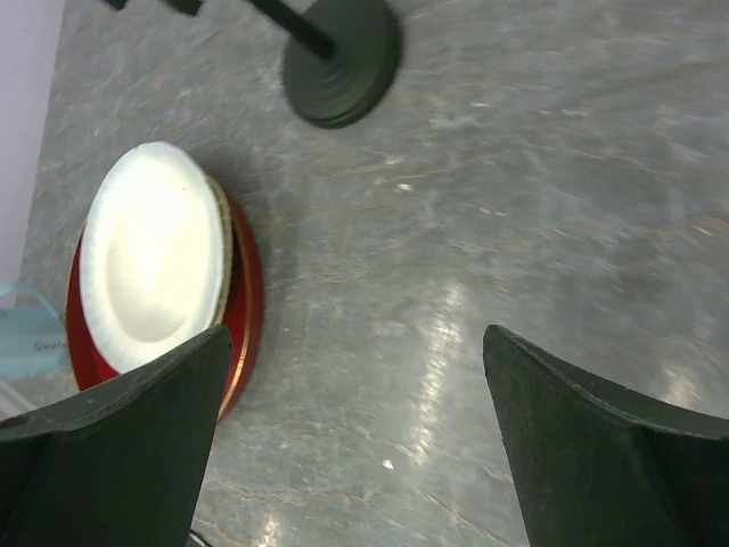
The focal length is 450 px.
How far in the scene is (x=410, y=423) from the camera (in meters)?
0.32

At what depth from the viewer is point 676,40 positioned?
24.7 cm

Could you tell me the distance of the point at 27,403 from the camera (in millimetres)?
615

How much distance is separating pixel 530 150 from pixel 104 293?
1.315 feet

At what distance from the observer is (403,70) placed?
33.7 cm

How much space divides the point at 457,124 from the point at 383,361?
17.8cm

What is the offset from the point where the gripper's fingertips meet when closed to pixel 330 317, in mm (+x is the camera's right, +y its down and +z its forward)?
(-23, 13, 208)

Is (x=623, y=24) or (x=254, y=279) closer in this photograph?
(x=623, y=24)

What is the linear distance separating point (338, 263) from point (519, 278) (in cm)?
14.0

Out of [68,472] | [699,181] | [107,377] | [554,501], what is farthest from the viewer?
[107,377]

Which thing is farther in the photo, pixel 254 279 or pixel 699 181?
pixel 254 279

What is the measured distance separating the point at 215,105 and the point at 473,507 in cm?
42.1

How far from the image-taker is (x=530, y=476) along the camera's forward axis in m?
0.11

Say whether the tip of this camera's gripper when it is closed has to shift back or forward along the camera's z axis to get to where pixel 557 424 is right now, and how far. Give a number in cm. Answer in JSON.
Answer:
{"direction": "back", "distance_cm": 5.4}

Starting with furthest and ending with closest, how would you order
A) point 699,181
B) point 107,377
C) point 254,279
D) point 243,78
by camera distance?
point 107,377, point 243,78, point 254,279, point 699,181

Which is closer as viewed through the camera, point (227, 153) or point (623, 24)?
point (623, 24)

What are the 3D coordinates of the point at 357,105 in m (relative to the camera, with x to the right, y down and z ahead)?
(-0.004, -0.129, 0.340)

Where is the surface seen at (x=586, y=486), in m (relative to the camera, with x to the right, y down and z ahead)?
(0.042, 0.040, 0.084)

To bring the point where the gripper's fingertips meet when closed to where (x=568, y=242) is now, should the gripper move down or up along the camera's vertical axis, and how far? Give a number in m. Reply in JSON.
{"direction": "up", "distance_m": 0.040}

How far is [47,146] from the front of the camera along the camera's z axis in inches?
24.90

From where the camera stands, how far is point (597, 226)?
0.861ft

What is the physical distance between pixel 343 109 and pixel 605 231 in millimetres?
206

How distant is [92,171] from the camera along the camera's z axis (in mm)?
562

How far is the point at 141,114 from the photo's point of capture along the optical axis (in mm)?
514

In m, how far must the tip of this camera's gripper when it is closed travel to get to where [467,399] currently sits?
0.17

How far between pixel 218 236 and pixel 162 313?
0.12 meters

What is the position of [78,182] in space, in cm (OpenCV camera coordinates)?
(-37.4, -12.1, 58.0)
